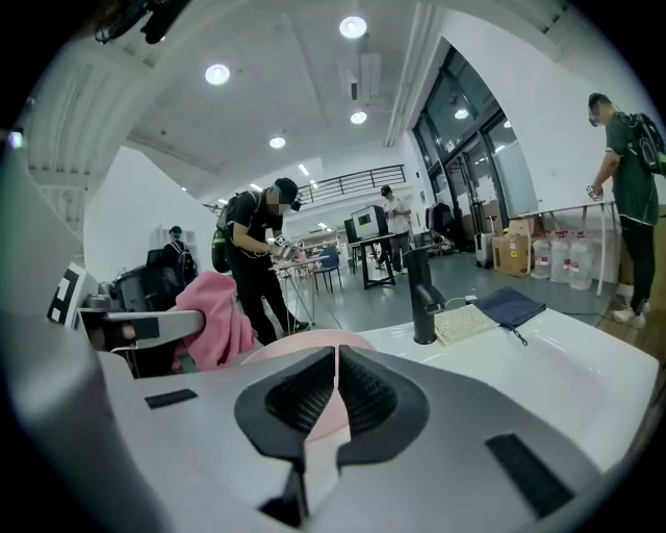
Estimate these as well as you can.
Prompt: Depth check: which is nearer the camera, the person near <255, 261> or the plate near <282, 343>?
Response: The plate

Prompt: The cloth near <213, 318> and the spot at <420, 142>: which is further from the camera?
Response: The spot at <420, 142>

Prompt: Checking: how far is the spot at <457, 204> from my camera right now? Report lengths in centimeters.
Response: 334.2 cm

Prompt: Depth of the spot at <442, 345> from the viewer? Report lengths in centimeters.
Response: 24.4 cm

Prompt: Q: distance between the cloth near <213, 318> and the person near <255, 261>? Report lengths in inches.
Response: 44.8 in

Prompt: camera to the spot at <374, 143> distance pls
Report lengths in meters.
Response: 5.037 m

